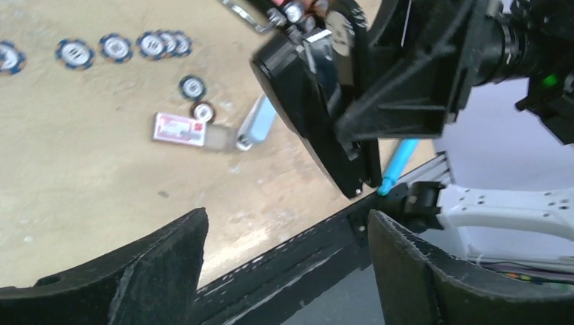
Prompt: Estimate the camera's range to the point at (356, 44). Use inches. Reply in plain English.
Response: The depth of the point at (356, 44) is 8.1in.

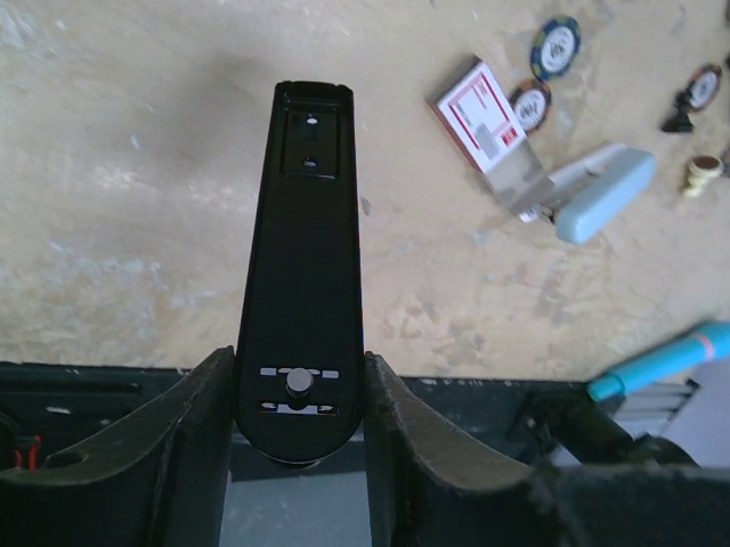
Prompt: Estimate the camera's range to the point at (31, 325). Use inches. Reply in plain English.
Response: The depth of the point at (31, 325) is 10.2in.

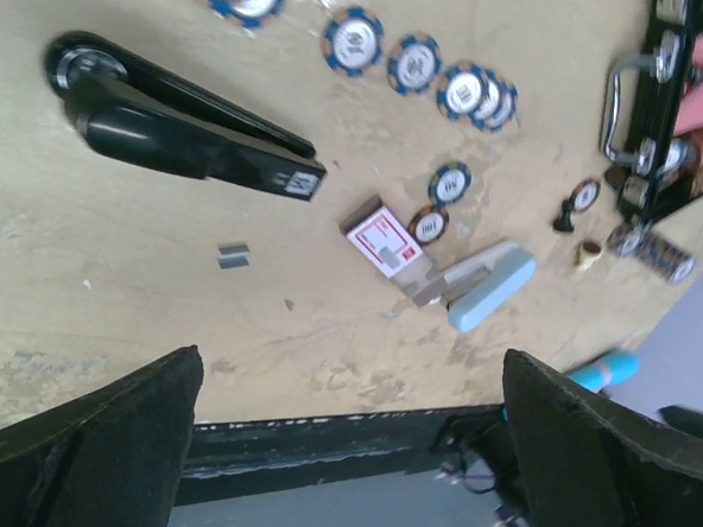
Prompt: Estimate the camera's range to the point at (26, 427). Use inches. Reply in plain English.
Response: The depth of the point at (26, 427) is 3.5in.

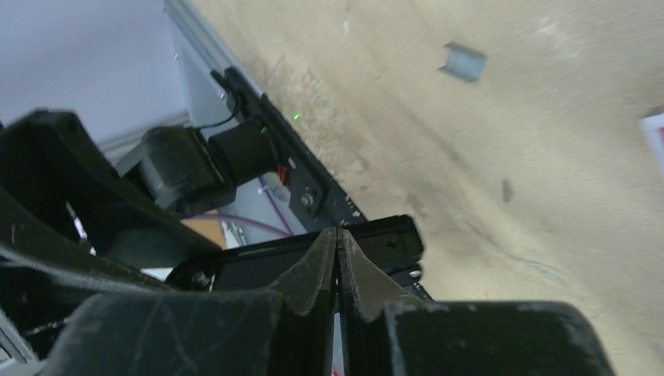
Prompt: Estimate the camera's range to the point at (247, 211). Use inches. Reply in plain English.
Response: The depth of the point at (247, 211) is 25.3in.

